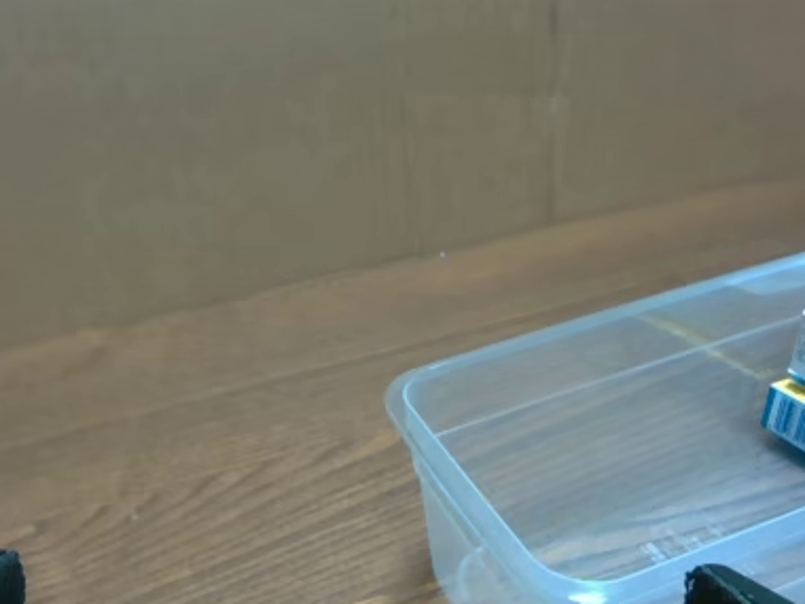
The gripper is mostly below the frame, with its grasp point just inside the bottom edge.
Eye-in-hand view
Question: Side of the container located at <609, 477> with respect to the end effector: left or right?
Answer: right

Question: Along the gripper's axis, how far is the container located at <609, 477> ahead of the jaws (cm)? Digits only.
Answer: 21.5

